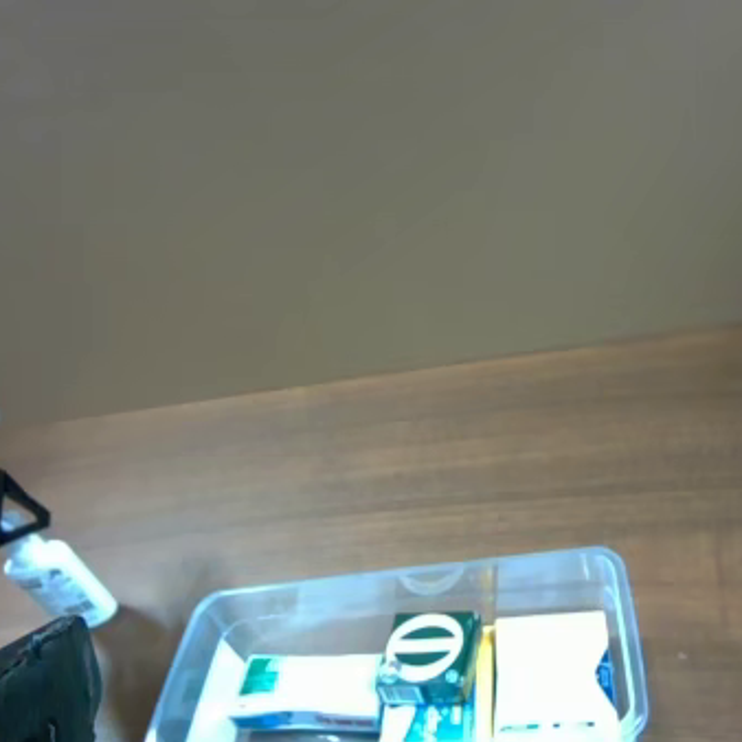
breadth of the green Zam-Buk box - 6.6cm.
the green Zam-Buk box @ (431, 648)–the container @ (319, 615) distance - 9.8cm.
